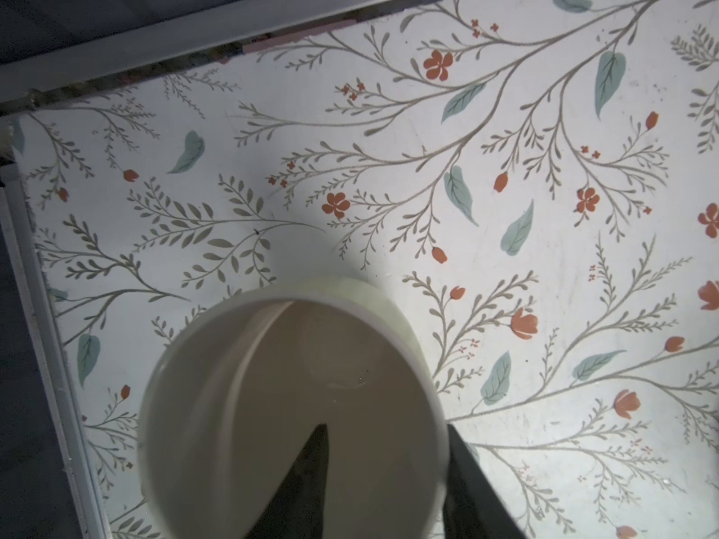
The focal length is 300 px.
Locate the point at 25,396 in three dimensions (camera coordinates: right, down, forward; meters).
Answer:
(-0.253, 0.090, 0.252)

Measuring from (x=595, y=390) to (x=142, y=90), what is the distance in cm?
31.3

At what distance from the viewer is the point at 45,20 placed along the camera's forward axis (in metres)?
0.200

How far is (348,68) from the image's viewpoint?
173 mm

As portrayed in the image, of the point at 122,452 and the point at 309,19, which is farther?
the point at 122,452

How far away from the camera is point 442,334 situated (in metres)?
0.175

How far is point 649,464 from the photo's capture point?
16.5 cm

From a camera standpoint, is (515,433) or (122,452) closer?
(515,433)

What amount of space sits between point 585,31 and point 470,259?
5.20 inches

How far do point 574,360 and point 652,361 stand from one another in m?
0.044

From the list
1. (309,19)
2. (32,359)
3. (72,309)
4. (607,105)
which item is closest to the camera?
(607,105)

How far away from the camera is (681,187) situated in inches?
6.08

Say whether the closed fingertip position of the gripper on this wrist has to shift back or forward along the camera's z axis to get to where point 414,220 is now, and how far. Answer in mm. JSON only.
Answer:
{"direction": "forward", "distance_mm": 80}

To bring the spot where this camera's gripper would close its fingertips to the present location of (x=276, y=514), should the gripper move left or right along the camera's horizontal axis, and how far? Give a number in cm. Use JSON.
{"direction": "left", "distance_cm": 2.3}

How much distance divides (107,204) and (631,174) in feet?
1.005

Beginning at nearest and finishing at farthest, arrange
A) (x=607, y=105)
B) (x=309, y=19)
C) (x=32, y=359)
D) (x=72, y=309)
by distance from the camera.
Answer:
1. (x=607, y=105)
2. (x=309, y=19)
3. (x=72, y=309)
4. (x=32, y=359)

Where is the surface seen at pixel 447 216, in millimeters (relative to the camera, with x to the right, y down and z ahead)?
(52, -29, 171)

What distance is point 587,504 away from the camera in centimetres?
17.1

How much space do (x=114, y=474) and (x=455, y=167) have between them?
0.909ft

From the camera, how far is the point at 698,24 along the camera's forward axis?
0.149 meters

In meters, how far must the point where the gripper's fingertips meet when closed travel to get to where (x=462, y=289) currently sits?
0.104

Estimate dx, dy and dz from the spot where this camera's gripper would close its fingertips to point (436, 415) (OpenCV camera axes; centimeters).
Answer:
(1.4, -1.5, -1.6)

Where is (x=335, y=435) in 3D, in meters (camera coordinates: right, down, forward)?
(-0.010, 0.074, 0.146)

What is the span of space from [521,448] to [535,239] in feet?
0.384

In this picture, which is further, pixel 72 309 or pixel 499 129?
pixel 72 309

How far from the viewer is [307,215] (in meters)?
0.181

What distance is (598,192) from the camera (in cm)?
16.0
